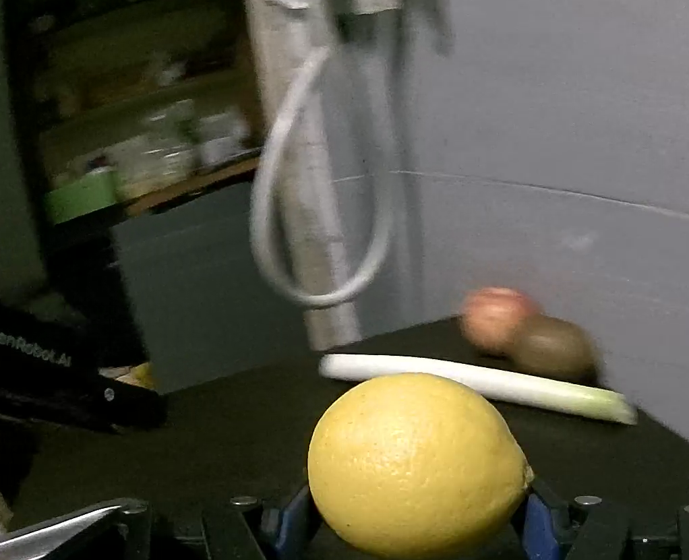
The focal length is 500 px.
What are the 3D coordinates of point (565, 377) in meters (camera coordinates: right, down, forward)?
(0.160, 0.068, 0.338)

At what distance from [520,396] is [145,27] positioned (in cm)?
198.1

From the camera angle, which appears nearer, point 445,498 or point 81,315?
point 445,498

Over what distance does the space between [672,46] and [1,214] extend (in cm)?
202.2

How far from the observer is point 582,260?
0.352 meters

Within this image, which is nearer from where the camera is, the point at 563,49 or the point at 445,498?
the point at 445,498

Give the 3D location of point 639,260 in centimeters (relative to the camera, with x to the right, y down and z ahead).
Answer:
(19.0, -1.8, 29.1)

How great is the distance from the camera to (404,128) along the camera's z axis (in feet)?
2.116

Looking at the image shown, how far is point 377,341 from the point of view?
1.643 ft

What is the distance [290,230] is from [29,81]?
1.621m

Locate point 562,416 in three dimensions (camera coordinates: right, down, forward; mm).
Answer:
(152, 94, 322)

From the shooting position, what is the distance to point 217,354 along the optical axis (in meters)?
1.149

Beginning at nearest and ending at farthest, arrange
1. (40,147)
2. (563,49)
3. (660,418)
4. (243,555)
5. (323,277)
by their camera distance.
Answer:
1. (243,555)
2. (660,418)
3. (563,49)
4. (323,277)
5. (40,147)

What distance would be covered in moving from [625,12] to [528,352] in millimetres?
252

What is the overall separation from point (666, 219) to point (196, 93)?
189.2 centimetres

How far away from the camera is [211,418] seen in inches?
16.34

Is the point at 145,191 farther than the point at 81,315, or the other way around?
the point at 145,191

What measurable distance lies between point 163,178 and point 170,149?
0.115 m

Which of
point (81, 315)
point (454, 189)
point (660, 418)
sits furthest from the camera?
point (81, 315)

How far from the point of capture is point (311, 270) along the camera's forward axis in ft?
2.544

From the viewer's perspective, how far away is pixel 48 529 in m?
0.278

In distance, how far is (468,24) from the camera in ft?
1.408

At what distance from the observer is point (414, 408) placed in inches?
4.66
